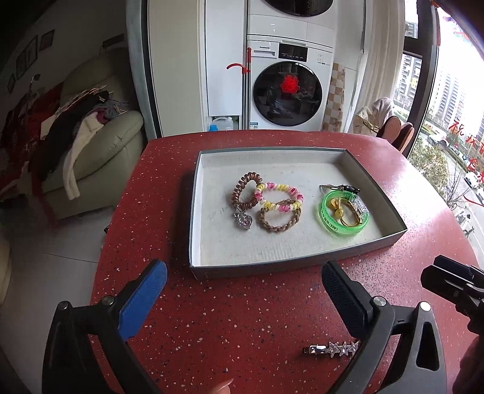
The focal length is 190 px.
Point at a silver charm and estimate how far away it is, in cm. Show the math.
Location: (244, 220)
Opposite edges: (234, 213), (251, 224)
Size in the image = sqrt((251 - 234)**2 + (224 - 213)**2) = 20 px
Physical size ~ 2.7 cm
Distance from the camera = focal length * physical size / size in the image = 190 * 2.7 / 20 = 25.6 cm
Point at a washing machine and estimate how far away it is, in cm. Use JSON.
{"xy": [289, 73], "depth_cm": 97.4}
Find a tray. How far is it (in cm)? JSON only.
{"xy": [224, 249], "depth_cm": 21.5}
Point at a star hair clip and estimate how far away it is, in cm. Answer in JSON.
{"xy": [331, 349], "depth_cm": 12.7}
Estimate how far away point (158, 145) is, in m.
0.404
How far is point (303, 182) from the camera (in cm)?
30.1
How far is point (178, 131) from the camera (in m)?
0.980
